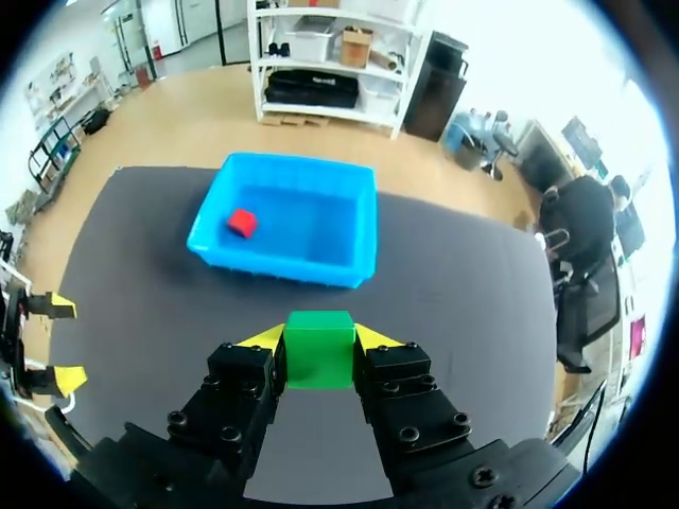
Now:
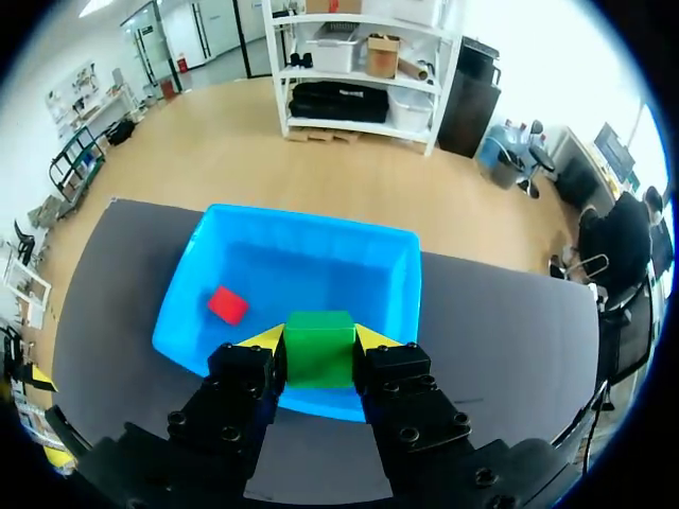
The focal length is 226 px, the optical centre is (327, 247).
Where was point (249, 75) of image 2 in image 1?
[224, 63]
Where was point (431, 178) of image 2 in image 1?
[396, 159]
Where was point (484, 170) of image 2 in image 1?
[448, 153]
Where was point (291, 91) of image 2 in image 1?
[267, 78]
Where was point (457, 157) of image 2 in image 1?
[423, 141]
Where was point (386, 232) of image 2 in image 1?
[354, 169]
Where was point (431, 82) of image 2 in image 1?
[399, 72]
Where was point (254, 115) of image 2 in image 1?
[229, 100]
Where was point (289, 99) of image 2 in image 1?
[265, 85]
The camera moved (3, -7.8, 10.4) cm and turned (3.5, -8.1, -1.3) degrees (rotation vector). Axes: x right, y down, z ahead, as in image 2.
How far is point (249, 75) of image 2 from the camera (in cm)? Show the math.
In image 1: (224, 63)
Lens distortion: too large to triangulate
Depth ≈ 239.1 cm
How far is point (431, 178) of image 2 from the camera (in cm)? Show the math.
In image 1: (396, 159)
Lens distortion: too large to triangulate
Depth ≈ 132.1 cm
